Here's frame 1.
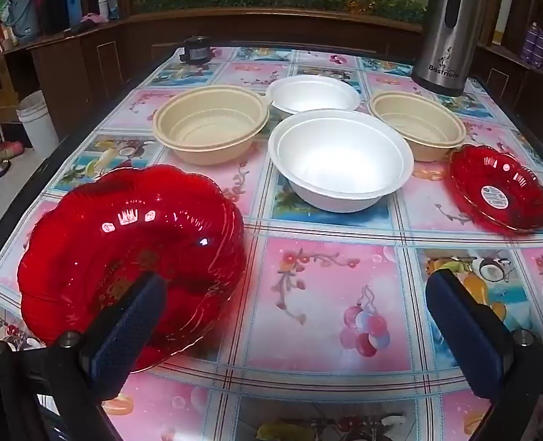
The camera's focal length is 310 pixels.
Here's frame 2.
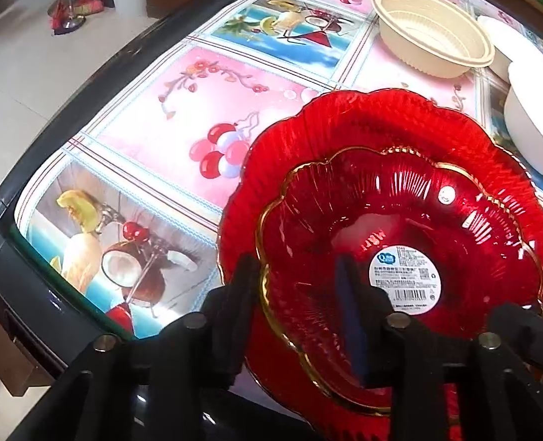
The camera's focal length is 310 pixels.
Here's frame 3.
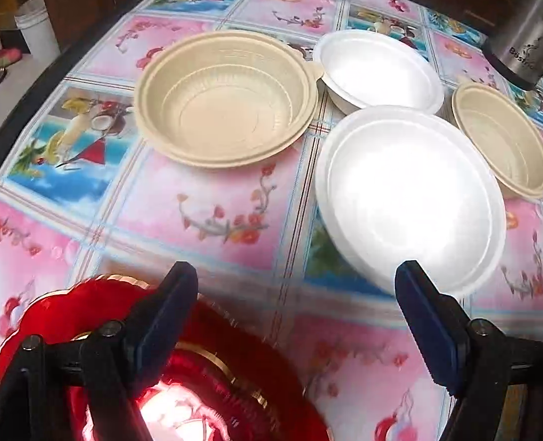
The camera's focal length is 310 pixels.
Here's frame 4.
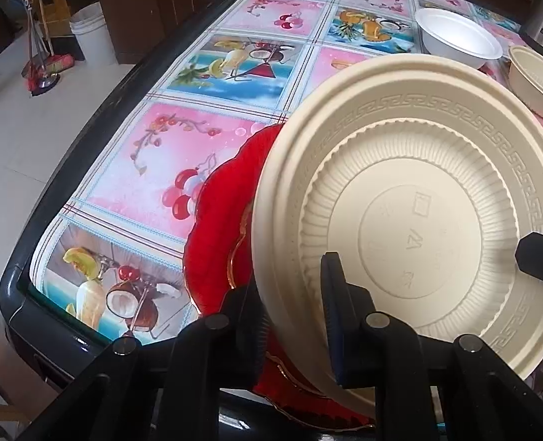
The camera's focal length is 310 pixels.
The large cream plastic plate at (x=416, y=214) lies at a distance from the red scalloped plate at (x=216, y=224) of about 10.8 centimetres.
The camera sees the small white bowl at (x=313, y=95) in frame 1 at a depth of 44.6 centimetres.
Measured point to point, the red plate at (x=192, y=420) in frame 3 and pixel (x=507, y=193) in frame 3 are 31.6 centimetres apart.
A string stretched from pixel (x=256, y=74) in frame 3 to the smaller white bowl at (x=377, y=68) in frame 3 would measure 13.4 centimetres.
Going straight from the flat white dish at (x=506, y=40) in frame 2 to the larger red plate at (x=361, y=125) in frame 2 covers 36.3 centimetres.
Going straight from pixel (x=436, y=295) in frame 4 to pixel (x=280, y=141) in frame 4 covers 10.6 centimetres.
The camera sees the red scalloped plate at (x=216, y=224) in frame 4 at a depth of 17.4 centimetres.
